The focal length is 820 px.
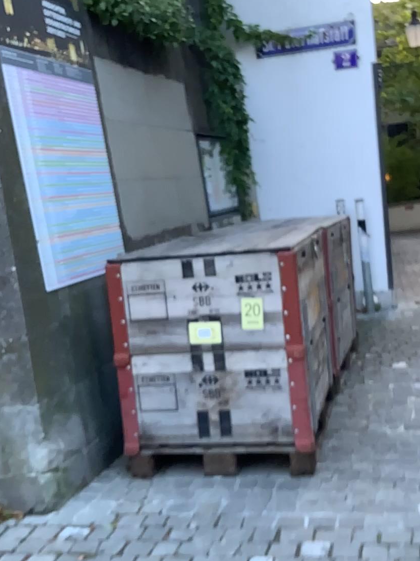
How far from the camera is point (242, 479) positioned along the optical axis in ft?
11.2

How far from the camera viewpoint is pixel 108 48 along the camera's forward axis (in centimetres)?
464

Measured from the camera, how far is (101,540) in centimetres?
292

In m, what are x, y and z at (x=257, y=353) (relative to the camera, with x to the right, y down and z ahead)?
(0.19, 0.30, 3.35)

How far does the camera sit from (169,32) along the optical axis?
5.01 metres

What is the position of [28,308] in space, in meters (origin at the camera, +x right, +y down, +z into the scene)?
(-0.73, 0.11, 3.29)

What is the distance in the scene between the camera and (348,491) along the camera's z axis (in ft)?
10.4

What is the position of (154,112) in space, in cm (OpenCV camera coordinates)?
(-33, -101, 493)

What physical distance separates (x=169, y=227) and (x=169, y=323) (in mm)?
1569

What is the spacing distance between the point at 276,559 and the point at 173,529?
469 millimetres

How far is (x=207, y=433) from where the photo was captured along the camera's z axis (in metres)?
3.44

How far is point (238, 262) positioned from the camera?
11.0 feet

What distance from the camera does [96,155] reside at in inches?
159

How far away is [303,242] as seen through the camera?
3513 mm

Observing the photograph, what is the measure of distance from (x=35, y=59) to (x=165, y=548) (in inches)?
84.2
